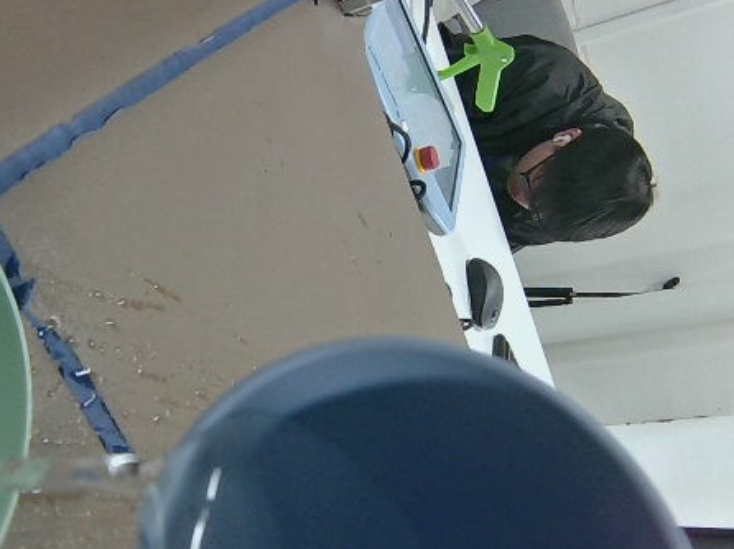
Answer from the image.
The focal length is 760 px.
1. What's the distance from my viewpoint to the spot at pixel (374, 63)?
around 83.2 centimetres
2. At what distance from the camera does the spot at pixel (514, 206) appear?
around 153.5 centimetres
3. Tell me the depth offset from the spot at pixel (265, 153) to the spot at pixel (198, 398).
around -9.4 centimetres
